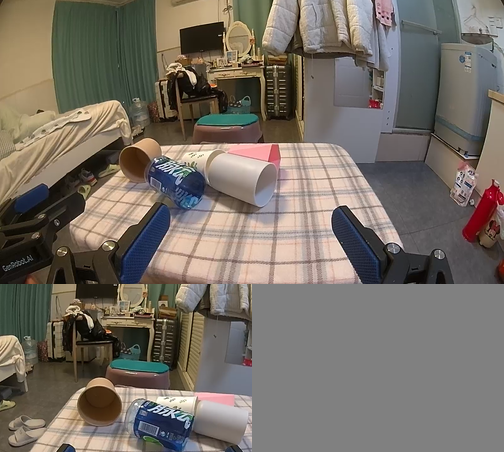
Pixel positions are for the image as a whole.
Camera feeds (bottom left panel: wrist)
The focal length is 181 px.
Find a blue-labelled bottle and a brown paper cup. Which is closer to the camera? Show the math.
Blue-labelled bottle: at (160, 425), depth ≈ 28.8 cm
Brown paper cup: at (99, 405), depth ≈ 38.0 cm
Comparison: 28.8 < 38.0
Closer: blue-labelled bottle
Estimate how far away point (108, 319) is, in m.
2.29
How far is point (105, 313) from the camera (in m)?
2.45
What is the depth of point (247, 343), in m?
1.39
